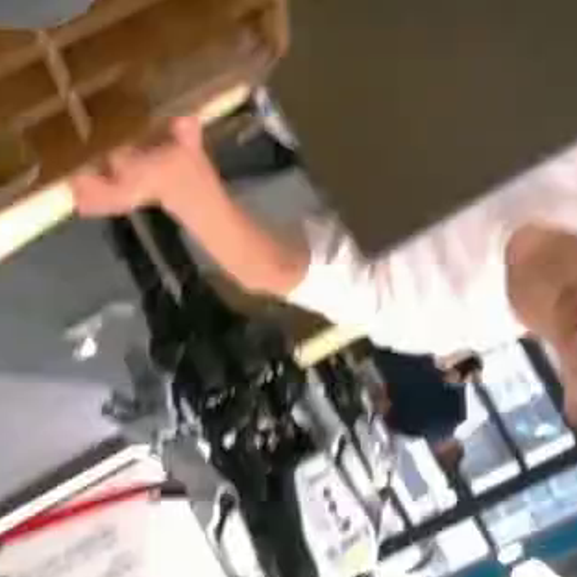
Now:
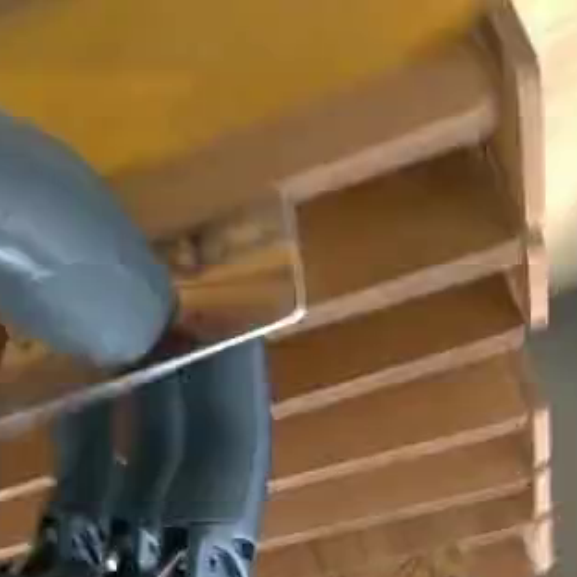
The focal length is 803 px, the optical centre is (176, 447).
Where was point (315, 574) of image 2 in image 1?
[147, 50]
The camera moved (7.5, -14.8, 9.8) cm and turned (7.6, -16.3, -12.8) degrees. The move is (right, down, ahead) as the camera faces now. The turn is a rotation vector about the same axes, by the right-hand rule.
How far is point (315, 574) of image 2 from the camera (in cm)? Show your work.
In image 1: (147, 50)
Lens distortion: small
With the camera's turn undone = (147, 50) rotated by (-7.6, 16.3, 12.8) degrees = (451, 189)
Disparity in y = 189 − 574 = -385 px
Pixels from centre = 189 − 447 = -258 px
Depth = (focal length × move down − pixels from centre × move ahead) ÷ disparity = (803 × (-14.8) − (-258) × 9.8) ÷ (-385) = (-11884.4 − (-2528.4)) ÷ (-385) = -9356 ÷ (-385) = 24.3 cm
